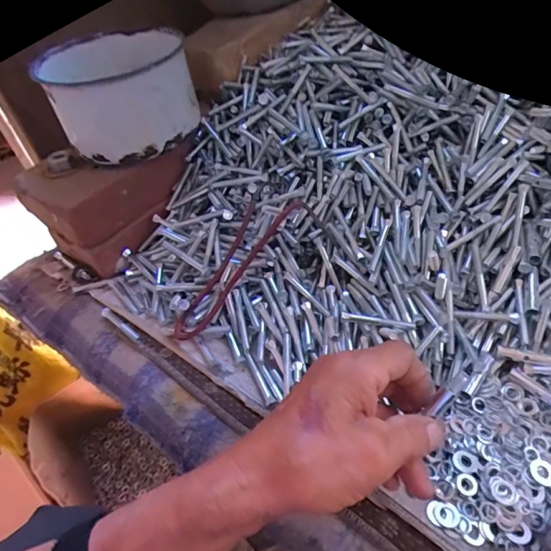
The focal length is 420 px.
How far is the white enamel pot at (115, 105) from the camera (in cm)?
41.3
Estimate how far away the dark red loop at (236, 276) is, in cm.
37.7
